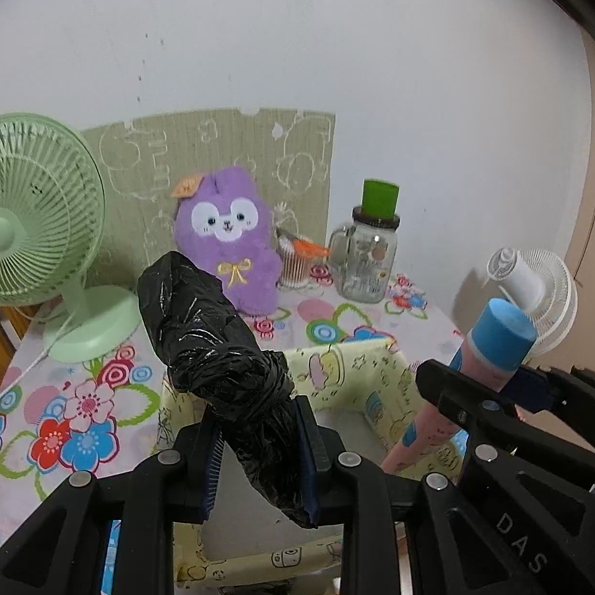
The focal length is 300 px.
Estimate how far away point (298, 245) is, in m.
0.43
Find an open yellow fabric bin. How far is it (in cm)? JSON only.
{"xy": [367, 374], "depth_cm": 25.9}
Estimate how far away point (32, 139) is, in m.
0.17
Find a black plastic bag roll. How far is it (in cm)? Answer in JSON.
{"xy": [218, 369], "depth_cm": 9.5}
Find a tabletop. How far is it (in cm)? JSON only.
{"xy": [69, 413], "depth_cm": 29.1}
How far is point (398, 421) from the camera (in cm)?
22.2
